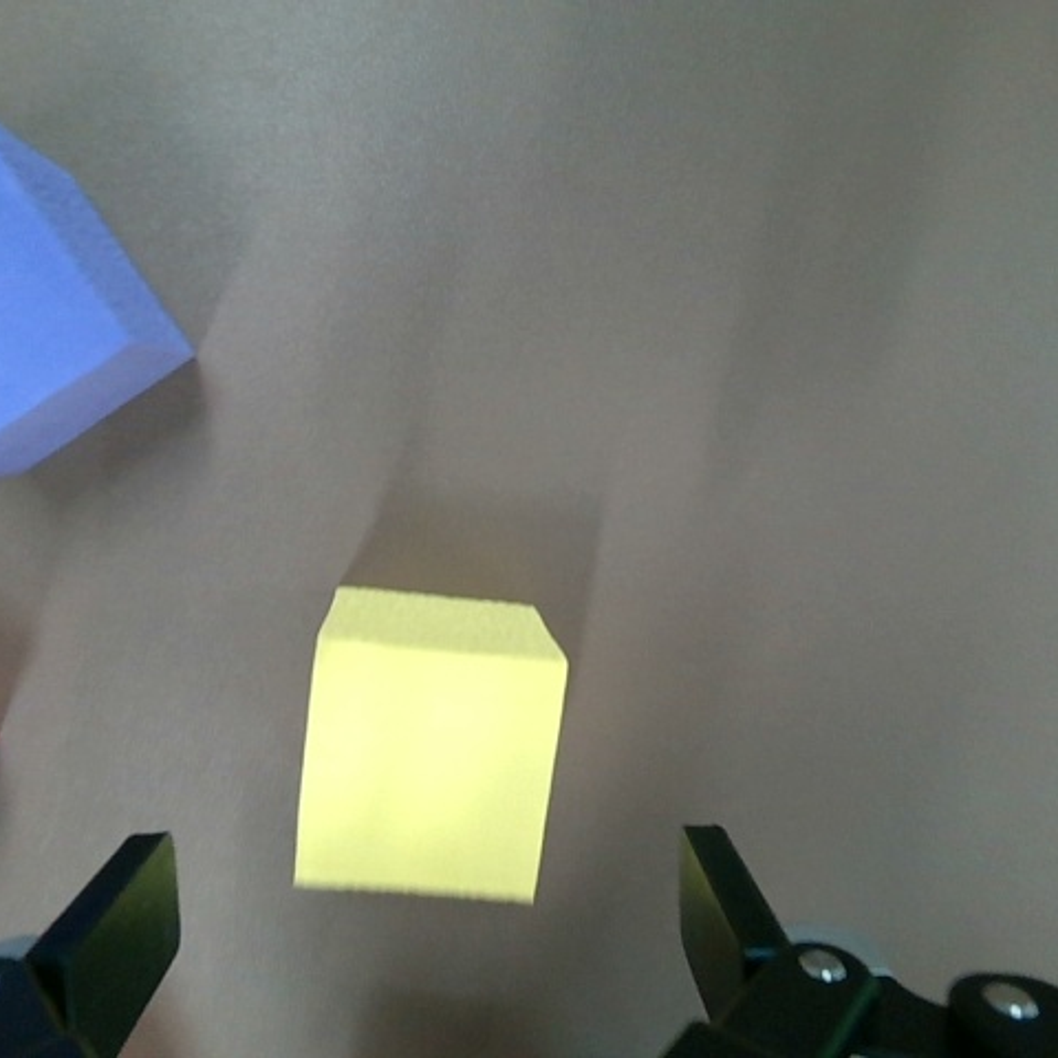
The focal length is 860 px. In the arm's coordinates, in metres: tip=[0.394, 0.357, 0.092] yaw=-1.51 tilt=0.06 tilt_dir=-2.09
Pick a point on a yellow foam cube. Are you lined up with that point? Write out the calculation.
Yellow foam cube: pixel (439, 693)
Going straight down, the gripper lands at: (429, 761)
Offset right in the picture ≈ 0.003 m
Offset up in the picture ≈ 0.017 m
Picture right, in the arm's axes = (cos(yaw), sin(yaw)) = (cos(-1.51), sin(-1.51)) = (0.061, -0.998)
Picture up, in the arm's axes = (-sin(yaw), cos(yaw)) = (0.998, 0.061)
Move = offset right · picture right + offset up · picture up = 0.003 · (0.061, -0.998) + 0.017 · (0.998, 0.061) = (0.017, -0.002) m
Target = tip + move = (0.394, 0.357) + (0.017, -0.002) = (0.411, 0.355) m
Distance to move = √(0.017² + (-0.002)²) = 0.017 m
Lined up (within 0.02 m)? 0.017 < 0.02, so yes
